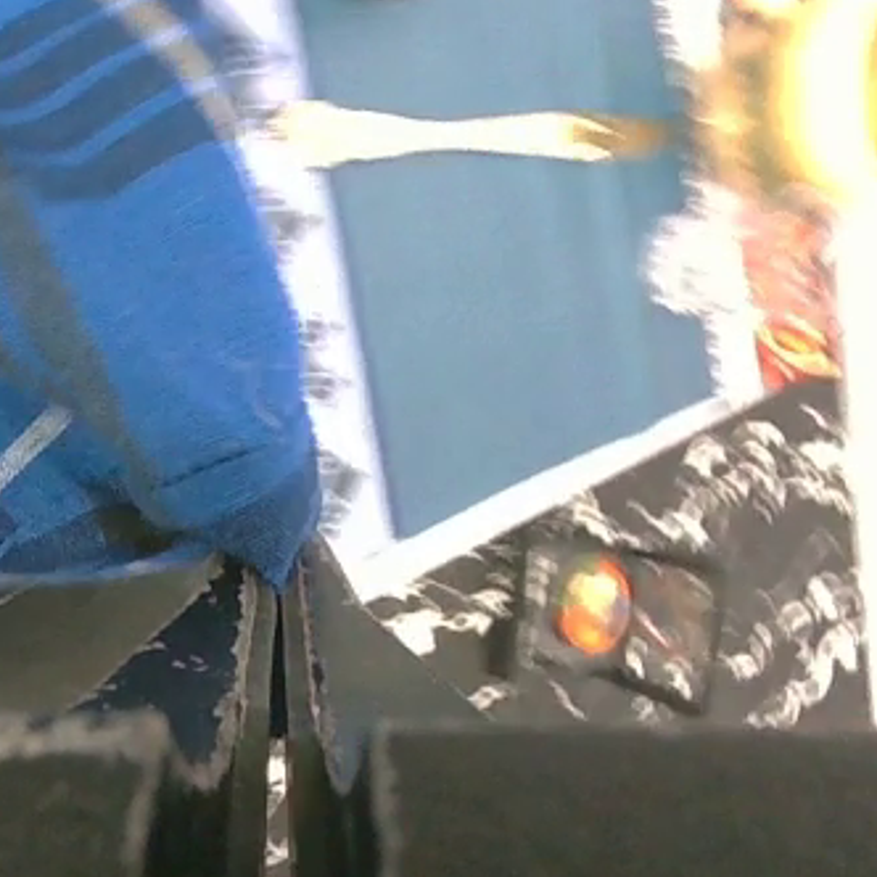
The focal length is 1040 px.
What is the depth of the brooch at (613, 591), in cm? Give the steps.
True size: about 6.4 cm
Edge pixels: (598, 675), (622, 545)
Size in the image = sqrt((622 - 598)^2 + (675 - 545)^2) = 132 px
Distance = focal length * true size / size in the image = 1040 * 6.4 / 132 = 50.4 cm
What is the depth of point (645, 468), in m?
0.52
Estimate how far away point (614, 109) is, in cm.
49.5
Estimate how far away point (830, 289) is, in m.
0.60
